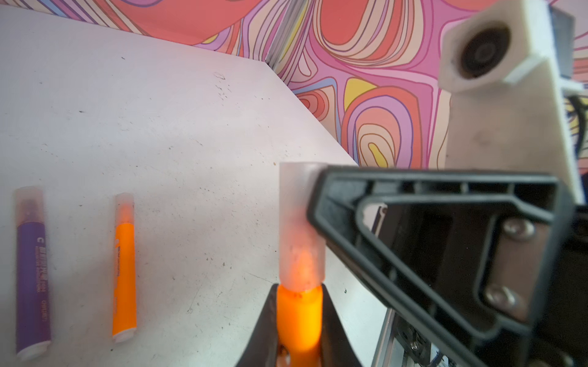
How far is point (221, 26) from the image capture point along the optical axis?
590 mm

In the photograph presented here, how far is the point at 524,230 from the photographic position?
0.065 meters

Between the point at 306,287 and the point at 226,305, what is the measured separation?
205 mm

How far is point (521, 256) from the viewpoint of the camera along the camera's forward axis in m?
0.064

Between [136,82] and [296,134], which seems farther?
[296,134]

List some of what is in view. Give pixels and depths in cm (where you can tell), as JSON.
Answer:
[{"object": "neon orange pen", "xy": [299, 321], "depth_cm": 6.1}, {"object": "translucent whitish pen cap", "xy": [301, 222]}]

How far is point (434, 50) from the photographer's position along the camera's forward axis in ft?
1.737

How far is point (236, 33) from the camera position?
635 millimetres

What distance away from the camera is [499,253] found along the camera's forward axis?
0.068 m

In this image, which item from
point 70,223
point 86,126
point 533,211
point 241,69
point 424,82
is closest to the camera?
point 533,211

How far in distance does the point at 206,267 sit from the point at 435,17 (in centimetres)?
71.4

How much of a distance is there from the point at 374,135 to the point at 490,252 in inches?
25.29

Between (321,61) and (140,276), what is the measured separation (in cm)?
73.3

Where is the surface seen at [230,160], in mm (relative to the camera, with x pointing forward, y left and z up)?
(365, 115, 33)

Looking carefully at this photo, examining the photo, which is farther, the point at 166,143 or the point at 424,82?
the point at 424,82

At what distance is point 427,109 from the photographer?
1.856 ft

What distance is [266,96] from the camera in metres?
0.593

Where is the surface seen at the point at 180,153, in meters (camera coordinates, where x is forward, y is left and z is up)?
(0.316, 0.177, 0.039)
